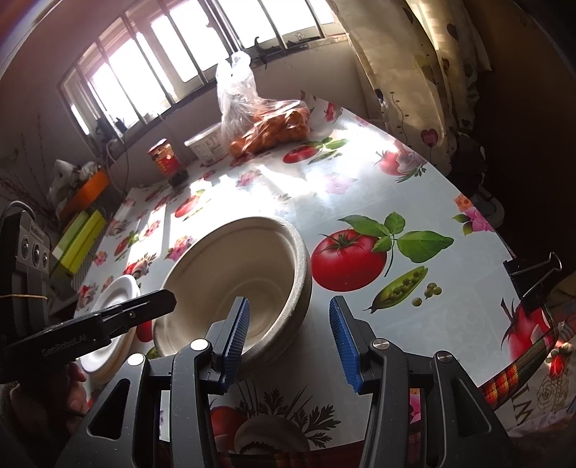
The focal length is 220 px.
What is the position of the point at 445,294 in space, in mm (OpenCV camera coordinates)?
(117, 37, 130)

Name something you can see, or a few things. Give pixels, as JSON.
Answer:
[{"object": "binder clip", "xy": [533, 277]}]

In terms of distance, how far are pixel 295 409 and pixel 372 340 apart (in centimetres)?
8.8

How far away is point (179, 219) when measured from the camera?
1.274ft

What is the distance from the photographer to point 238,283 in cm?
18.9

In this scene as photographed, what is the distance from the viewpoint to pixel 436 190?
193 mm

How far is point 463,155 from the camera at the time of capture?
429 millimetres

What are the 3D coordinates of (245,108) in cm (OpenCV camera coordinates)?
(-9.6, -31.1, 43.3)

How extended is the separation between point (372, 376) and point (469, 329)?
0.104 m

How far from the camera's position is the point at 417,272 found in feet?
0.500

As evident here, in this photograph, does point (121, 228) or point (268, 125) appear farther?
point (121, 228)

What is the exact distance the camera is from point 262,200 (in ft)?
1.019

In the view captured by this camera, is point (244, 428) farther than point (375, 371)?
Yes

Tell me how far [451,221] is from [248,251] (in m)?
0.189

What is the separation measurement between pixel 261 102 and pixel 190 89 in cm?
40.0

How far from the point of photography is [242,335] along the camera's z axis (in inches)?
3.81

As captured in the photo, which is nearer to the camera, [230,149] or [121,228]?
[230,149]

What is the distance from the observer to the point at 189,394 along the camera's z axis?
0.164 feet
